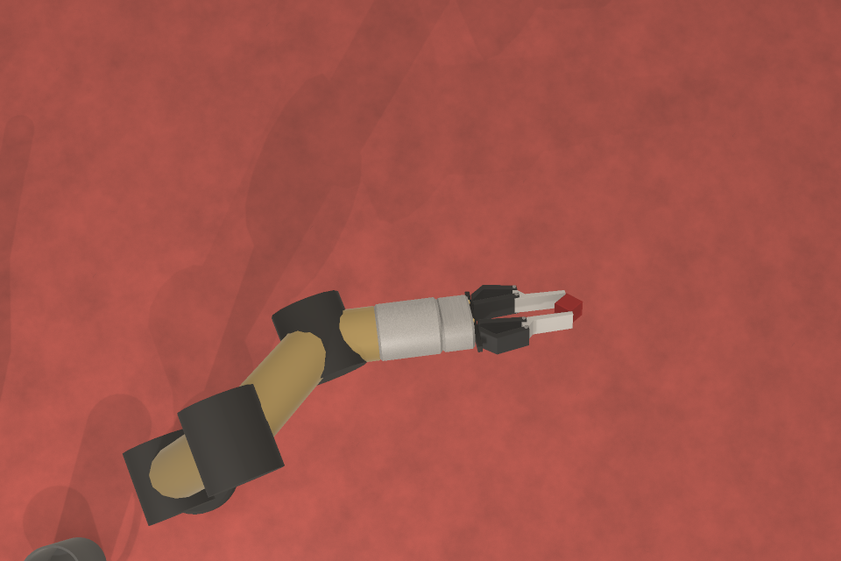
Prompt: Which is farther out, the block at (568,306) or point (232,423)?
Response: the block at (568,306)

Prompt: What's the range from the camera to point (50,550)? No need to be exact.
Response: 5 ft

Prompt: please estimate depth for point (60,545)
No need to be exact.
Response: 4 ft

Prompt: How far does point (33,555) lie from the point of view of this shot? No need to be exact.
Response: 4 ft

